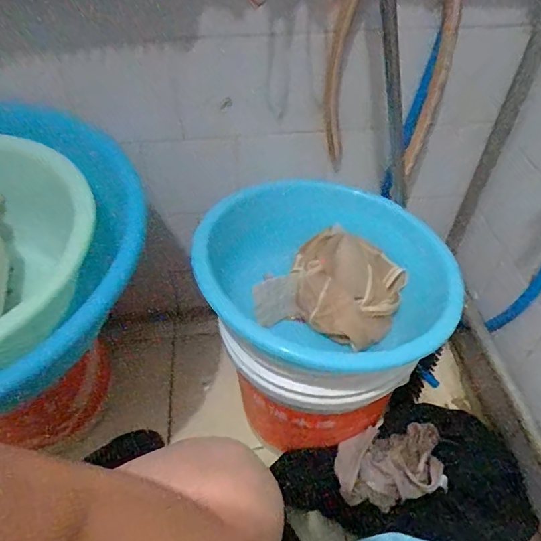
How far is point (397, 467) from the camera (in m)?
0.700
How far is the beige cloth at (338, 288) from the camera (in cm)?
64.1
